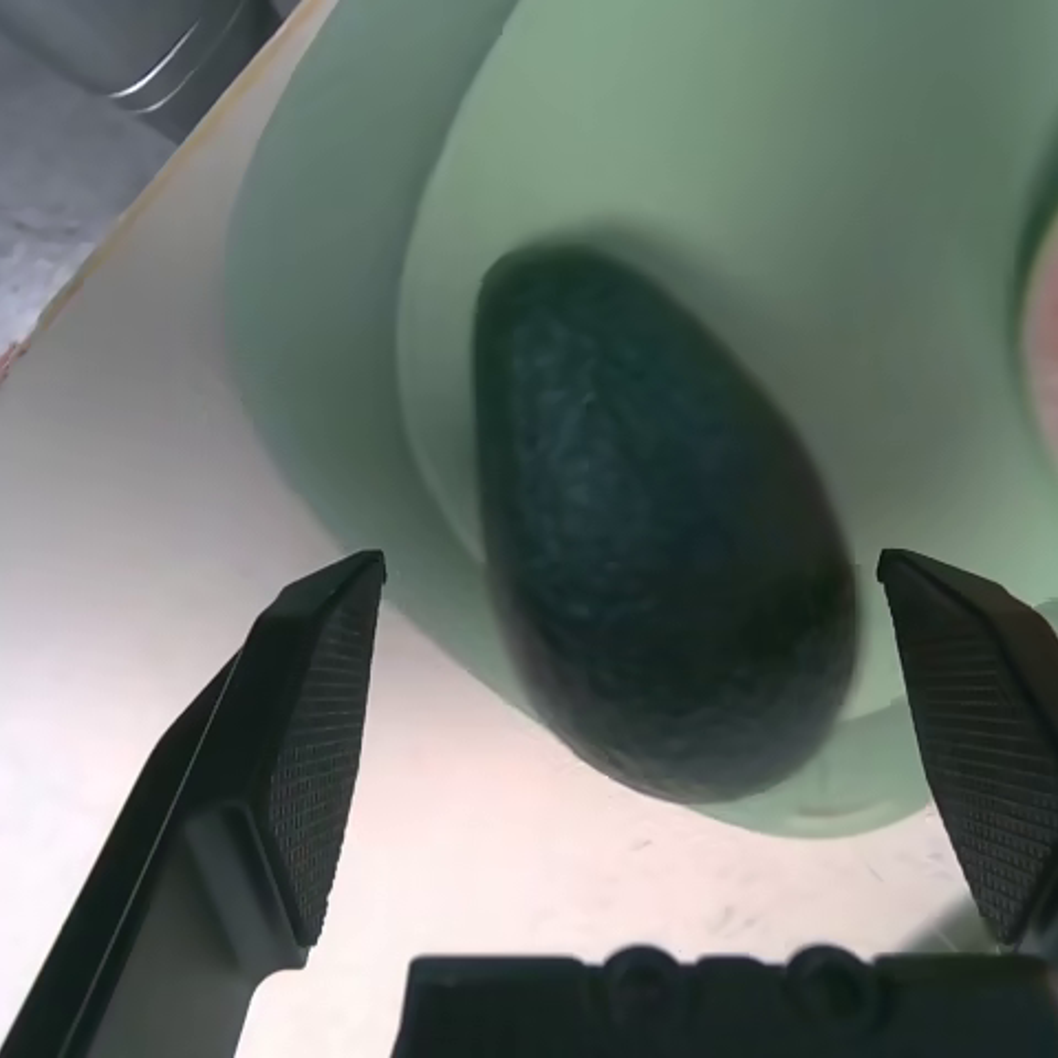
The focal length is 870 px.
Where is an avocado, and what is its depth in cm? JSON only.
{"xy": [662, 549], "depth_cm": 13.1}
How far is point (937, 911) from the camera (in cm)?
21.3
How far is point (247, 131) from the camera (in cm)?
14.4
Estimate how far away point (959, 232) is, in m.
0.170
